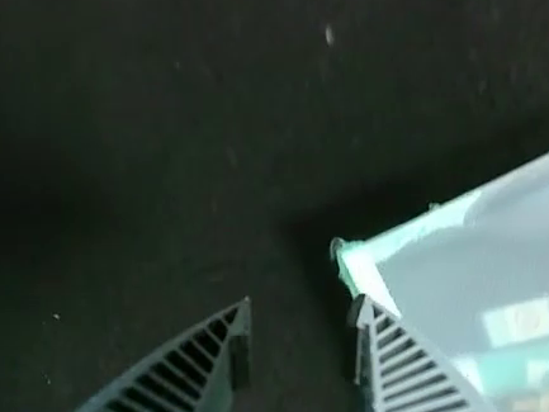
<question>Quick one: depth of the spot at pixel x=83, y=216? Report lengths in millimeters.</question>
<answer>About 264 millimeters.</answer>
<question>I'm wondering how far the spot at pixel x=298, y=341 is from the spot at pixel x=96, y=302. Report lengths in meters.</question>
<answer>About 0.09 meters.</answer>
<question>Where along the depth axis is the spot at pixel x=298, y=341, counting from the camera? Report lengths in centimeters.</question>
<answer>About 24 centimeters.</answer>
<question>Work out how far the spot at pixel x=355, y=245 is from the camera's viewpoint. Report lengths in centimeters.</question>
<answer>About 24 centimeters.</answer>
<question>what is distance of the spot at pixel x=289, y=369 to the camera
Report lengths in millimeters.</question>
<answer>About 236 millimeters.</answer>
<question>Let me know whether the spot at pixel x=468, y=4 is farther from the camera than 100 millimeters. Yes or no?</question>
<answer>Yes.</answer>
